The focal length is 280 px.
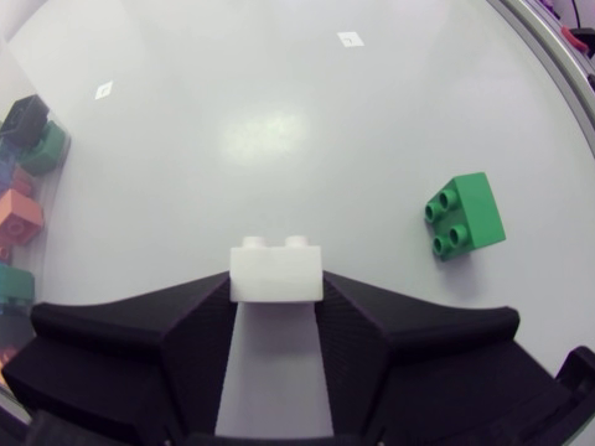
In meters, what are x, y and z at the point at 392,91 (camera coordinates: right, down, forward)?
(0.061, -0.081, 0.155)

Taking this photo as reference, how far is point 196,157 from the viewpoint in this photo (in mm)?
144

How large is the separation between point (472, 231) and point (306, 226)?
0.245 ft

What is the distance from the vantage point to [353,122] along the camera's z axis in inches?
5.84

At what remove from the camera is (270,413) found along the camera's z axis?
4.22 inches

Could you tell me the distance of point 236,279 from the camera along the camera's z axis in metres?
0.096

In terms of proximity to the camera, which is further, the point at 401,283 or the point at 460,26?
the point at 460,26

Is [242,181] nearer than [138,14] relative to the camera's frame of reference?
Yes

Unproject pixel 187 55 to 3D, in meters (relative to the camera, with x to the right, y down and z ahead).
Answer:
(-0.080, -0.125, 0.170)

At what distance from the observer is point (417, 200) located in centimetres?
13.5

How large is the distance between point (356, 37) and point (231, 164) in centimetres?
13.4

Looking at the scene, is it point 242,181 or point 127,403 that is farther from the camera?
point 242,181

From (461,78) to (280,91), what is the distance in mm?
134

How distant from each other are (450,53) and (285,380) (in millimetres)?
244

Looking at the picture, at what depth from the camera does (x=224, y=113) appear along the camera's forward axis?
5.99 inches

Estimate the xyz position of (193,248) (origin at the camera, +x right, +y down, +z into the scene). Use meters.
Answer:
(-0.050, 0.013, 0.130)

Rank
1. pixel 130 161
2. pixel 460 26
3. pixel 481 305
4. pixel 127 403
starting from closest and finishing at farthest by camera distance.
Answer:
pixel 127 403 → pixel 481 305 → pixel 130 161 → pixel 460 26

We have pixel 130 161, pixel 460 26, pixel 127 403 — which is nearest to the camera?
pixel 127 403

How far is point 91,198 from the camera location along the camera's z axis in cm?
13.9

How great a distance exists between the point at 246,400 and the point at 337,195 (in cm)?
10.8

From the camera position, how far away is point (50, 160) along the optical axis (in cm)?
13.2

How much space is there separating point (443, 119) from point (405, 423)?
0.166m

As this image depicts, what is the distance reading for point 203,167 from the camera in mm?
142
